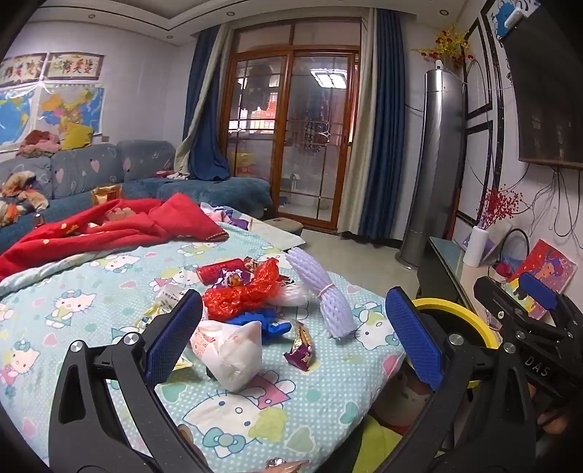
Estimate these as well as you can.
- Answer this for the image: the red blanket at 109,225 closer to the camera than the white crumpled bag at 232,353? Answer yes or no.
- no
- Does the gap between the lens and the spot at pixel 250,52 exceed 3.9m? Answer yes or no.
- no
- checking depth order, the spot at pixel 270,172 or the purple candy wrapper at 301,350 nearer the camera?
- the purple candy wrapper at 301,350
